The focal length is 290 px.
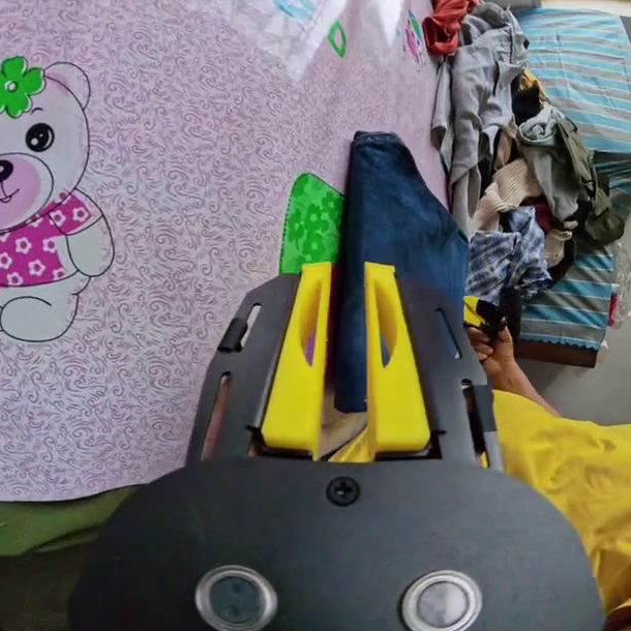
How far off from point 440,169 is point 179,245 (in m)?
0.518

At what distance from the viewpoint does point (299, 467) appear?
56mm

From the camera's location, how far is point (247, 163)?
16.6 centimetres

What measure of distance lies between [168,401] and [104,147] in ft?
0.481

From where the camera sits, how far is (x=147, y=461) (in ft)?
0.532

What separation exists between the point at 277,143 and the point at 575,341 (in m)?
1.461

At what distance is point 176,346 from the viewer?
16.4 cm

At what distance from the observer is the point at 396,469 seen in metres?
0.054

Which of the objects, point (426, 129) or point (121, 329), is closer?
point (121, 329)

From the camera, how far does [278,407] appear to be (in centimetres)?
7.3

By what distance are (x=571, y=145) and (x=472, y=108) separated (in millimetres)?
578

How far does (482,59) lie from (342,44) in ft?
1.587

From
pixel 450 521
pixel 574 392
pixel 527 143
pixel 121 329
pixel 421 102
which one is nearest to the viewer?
pixel 450 521

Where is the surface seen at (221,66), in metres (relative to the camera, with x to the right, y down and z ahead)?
(-0.063, -0.154, 0.136)

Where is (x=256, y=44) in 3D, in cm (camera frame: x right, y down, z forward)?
(-4.6, -18.6, 14.6)

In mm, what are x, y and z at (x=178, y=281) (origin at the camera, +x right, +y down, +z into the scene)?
(-78, -17, 157)

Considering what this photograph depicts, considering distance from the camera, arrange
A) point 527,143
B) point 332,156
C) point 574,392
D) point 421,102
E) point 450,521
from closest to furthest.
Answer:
1. point 450,521
2. point 332,156
3. point 421,102
4. point 527,143
5. point 574,392

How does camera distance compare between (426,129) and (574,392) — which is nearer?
(426,129)

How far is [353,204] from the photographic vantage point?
24.6 centimetres

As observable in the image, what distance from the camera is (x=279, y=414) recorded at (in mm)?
72

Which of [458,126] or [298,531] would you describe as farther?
[458,126]

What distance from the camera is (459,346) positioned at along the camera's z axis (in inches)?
3.31

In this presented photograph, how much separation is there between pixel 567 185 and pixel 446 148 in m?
0.618
